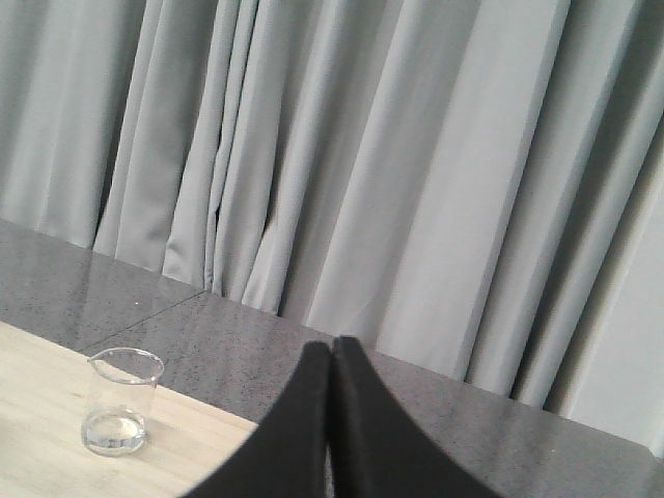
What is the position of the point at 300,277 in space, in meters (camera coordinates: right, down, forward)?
(-0.056, 0.062, 0.795)

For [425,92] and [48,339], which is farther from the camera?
[425,92]

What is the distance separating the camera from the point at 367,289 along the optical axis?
30.33 inches

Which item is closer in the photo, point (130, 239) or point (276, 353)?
point (276, 353)

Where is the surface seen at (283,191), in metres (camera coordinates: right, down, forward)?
(-0.079, -0.070, 0.767)

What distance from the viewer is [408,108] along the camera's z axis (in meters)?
0.731

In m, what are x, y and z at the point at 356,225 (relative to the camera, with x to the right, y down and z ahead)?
(0.030, -0.018, 0.752)

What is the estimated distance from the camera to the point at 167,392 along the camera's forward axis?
45.8 centimetres

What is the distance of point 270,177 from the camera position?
2.591 feet

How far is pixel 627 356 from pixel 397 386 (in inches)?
12.51

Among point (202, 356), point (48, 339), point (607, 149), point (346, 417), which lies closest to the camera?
point (346, 417)

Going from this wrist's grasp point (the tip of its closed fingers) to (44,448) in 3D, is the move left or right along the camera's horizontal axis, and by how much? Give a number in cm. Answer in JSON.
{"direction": "left", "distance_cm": 19.9}

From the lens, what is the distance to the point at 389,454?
0.070 m

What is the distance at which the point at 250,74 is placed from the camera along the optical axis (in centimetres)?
74.4

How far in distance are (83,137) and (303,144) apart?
0.361 m

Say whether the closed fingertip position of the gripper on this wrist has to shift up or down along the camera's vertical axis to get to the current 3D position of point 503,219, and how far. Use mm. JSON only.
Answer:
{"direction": "up", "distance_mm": 58}

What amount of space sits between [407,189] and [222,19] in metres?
0.364

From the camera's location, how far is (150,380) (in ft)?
1.178

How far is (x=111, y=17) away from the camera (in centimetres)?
78.4

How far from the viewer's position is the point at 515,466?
0.545 meters

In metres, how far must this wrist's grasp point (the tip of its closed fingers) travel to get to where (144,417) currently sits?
0.309

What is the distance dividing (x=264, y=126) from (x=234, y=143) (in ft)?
0.167

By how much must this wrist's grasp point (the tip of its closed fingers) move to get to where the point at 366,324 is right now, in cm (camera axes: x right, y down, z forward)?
(4.7, 10.1, 66.4)

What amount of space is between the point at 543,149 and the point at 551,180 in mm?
43

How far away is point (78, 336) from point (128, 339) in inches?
1.98

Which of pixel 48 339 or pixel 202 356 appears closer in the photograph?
pixel 48 339

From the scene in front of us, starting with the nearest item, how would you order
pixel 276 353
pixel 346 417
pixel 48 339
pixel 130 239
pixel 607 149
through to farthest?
1. pixel 346 417
2. pixel 48 339
3. pixel 276 353
4. pixel 607 149
5. pixel 130 239
